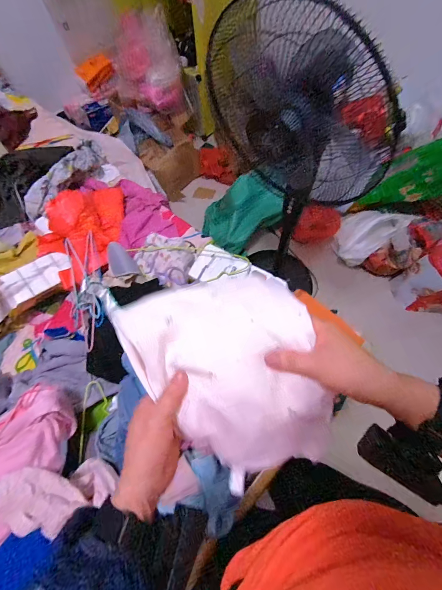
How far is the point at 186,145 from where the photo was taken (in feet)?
4.71

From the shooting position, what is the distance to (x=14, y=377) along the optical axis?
31.12 inches

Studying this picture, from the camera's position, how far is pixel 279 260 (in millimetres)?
1251

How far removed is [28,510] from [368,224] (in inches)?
55.51

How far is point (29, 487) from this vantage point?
0.55 m

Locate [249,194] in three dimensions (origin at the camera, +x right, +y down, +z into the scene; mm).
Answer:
(121, -429, 1231)

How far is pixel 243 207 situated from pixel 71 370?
0.91 metres

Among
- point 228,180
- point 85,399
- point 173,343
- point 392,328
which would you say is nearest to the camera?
point 173,343

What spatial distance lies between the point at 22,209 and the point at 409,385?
1.20m

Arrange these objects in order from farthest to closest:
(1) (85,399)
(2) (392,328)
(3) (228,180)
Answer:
(3) (228,180), (2) (392,328), (1) (85,399)

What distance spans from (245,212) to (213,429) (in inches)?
42.30

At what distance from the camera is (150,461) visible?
0.893 feet

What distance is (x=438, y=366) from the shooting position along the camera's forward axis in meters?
1.24

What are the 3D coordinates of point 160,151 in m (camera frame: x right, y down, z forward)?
(-0.304, -0.717, 1.434)

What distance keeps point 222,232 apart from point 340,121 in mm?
731

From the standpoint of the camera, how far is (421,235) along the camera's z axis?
3.607 feet

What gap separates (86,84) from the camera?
157.6cm

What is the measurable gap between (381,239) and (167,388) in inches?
45.51

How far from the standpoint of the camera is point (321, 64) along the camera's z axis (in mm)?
618

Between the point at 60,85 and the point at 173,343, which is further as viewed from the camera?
the point at 60,85

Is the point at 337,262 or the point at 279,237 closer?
the point at 279,237

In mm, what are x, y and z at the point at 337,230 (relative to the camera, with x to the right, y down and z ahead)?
(523, -288, 1291)

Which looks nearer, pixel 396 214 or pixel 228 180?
pixel 396 214
